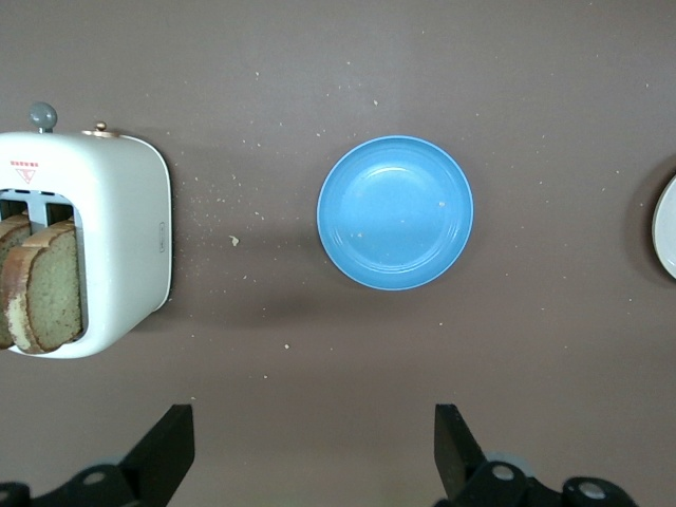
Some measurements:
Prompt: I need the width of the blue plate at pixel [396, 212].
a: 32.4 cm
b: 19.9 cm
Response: b

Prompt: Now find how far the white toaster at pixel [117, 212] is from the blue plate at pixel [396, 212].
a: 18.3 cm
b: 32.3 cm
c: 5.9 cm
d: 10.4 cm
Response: b

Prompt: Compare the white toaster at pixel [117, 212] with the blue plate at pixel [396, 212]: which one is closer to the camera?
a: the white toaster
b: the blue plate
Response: a

